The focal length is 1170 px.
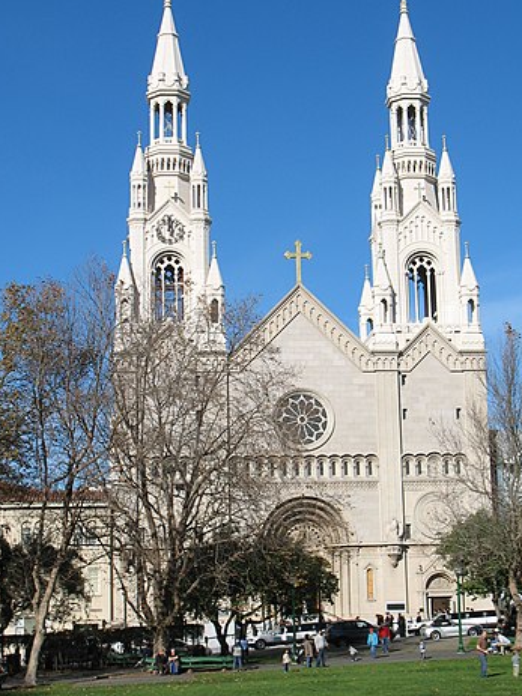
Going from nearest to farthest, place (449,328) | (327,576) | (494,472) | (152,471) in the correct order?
1. (152,471)
2. (494,472)
3. (327,576)
4. (449,328)

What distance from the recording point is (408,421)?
7114cm

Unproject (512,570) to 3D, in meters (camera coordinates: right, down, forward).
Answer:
(9.59, 8.50, 44.59)

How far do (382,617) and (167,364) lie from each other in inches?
1054

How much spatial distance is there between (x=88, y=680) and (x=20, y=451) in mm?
8355

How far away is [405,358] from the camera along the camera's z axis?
237ft

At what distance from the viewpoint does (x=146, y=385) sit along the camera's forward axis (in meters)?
41.3

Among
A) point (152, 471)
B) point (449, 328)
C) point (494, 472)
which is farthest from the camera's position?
point (449, 328)

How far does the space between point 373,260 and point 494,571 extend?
3256 centimetres

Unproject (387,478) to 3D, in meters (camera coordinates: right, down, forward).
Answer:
(7.53, 7.80, 69.61)

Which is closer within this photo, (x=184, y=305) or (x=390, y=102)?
(x=184, y=305)

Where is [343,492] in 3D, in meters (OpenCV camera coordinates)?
(4.90, 8.56, 69.20)

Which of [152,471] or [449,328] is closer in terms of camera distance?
[152,471]

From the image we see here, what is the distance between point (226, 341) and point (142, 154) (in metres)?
35.6

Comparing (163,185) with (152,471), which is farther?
(163,185)

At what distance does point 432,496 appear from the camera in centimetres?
6932

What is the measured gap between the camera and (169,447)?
135 feet

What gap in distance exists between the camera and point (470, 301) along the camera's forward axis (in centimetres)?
7385

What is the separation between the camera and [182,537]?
4187cm

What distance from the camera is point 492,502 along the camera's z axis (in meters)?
46.9

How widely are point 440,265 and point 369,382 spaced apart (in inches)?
414

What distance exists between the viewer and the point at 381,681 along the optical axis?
32173 mm

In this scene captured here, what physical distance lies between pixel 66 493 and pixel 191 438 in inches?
221
